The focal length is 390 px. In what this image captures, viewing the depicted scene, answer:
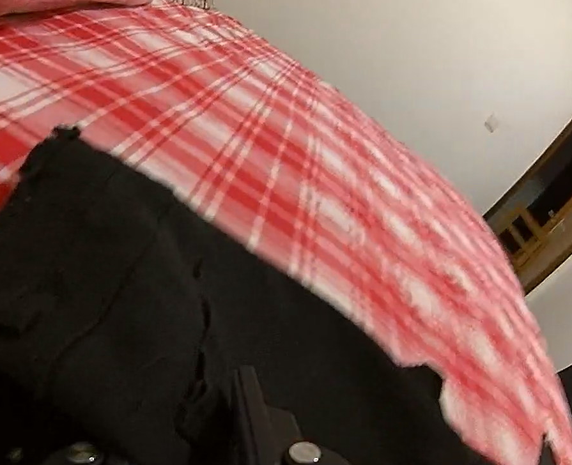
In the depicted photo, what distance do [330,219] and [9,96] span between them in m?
0.35

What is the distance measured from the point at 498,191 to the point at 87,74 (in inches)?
109.20

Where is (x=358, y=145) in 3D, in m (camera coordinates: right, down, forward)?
(0.167, -0.193, 0.854)

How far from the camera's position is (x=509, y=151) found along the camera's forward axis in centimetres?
235.0

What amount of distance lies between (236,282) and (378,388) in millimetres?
115

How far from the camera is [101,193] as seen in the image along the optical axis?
0.544 feet

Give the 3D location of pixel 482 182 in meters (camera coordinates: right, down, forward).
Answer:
(1.387, -0.376, 2.477)

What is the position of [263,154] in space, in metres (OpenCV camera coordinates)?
(-0.024, -0.092, 0.459)

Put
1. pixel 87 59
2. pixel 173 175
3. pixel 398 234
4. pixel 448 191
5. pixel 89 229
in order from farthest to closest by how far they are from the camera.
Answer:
pixel 448 191, pixel 398 234, pixel 87 59, pixel 173 175, pixel 89 229

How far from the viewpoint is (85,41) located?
409mm

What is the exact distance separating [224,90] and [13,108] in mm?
358

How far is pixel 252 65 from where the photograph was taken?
0.82 m

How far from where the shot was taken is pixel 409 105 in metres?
2.21

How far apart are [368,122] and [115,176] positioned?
1220 mm

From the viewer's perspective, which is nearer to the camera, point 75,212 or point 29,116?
point 75,212

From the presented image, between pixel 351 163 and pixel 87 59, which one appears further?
pixel 351 163

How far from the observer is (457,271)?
2.264ft

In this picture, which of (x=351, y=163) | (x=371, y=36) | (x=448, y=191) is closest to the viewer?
(x=351, y=163)

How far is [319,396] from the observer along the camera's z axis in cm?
19.6

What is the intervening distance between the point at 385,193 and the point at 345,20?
162.8 cm

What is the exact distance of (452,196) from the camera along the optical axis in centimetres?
144.8

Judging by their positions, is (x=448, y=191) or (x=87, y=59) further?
(x=448, y=191)

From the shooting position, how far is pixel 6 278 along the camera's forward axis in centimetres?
11.1
